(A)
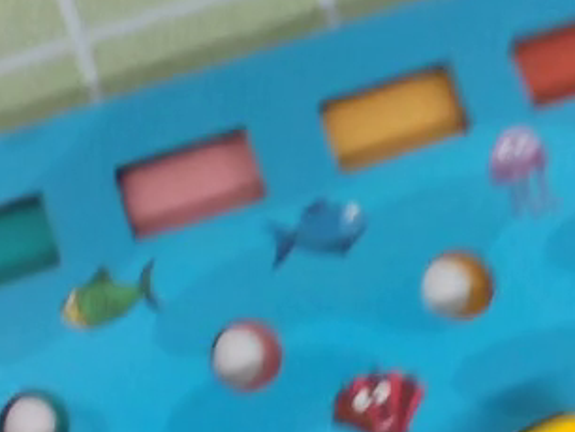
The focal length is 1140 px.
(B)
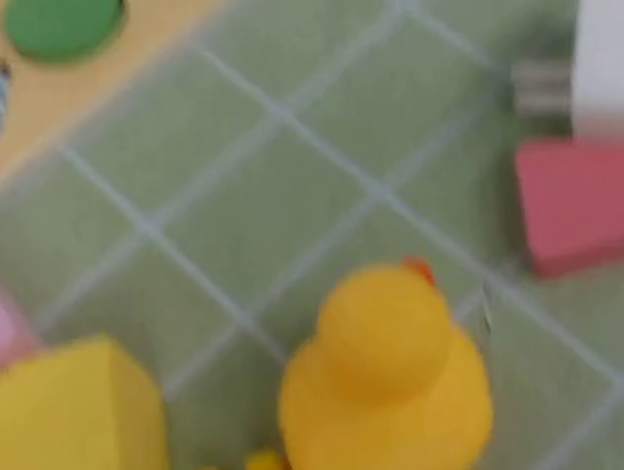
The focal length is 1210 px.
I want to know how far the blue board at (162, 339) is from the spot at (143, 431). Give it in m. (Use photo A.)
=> Approximately 0.018 metres.
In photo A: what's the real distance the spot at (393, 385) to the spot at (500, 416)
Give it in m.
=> That's roughly 0.021 metres.
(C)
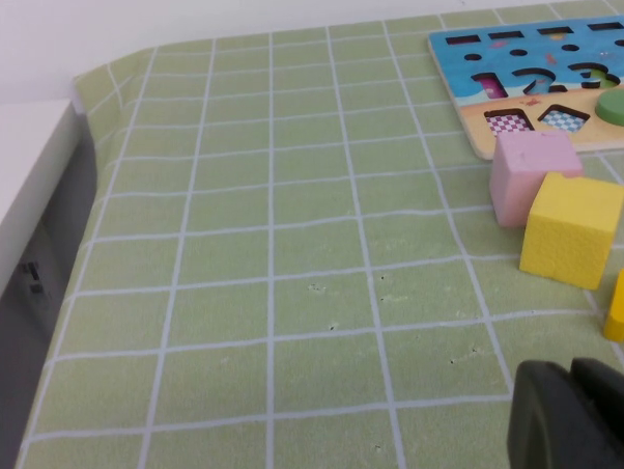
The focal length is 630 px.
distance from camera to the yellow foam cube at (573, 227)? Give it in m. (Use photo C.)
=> Approximately 0.278 metres.
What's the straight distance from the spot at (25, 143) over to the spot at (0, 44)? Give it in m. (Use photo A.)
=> Just about 0.024 metres.
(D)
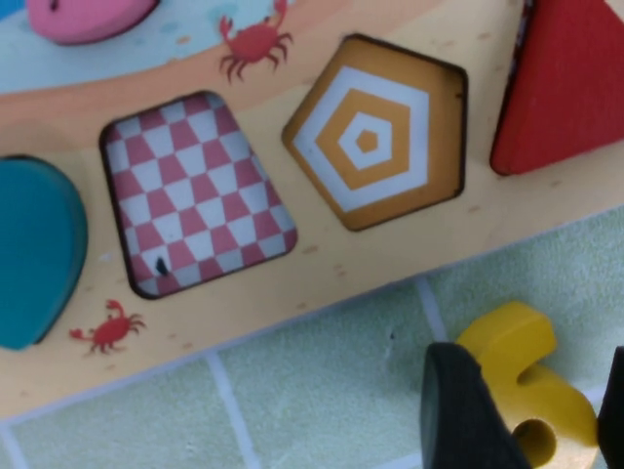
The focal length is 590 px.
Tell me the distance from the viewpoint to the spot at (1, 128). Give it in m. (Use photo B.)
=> Estimated at 0.365 metres.
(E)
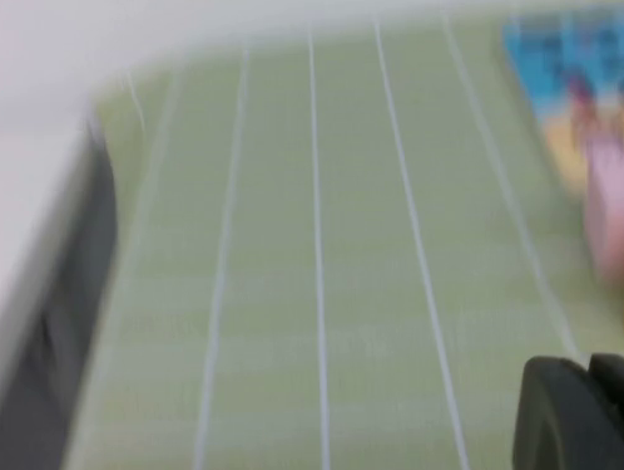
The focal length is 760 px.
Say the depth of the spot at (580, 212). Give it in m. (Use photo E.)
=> Somewhere near 0.381 metres.
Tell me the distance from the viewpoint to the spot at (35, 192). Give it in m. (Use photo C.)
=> Maybe 0.495 metres.
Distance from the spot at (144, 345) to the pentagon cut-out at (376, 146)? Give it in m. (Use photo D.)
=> Straight line: 0.061 metres.
